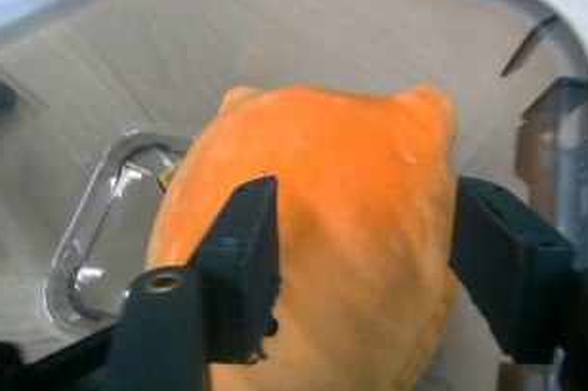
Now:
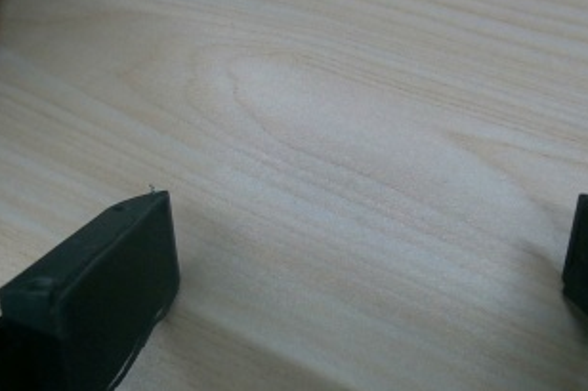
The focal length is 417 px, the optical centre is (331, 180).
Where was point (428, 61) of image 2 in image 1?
out of view
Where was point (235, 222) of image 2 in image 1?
out of view
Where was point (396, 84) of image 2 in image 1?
out of view
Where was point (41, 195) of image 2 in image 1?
out of view
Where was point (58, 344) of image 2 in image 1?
on the gripper
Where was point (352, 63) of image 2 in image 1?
out of view
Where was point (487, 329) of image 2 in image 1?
out of view
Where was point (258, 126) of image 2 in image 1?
out of view
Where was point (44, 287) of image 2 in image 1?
on the gripper
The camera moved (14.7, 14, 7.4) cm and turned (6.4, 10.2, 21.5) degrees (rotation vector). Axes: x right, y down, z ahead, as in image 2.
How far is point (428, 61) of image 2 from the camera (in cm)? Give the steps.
In image 1: out of view, so can't triangulate
Estimated depth ≈ 13.0 cm
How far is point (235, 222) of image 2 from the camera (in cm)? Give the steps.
In image 1: out of view, so can't triangulate
Estimated depth ≈ 10.7 cm
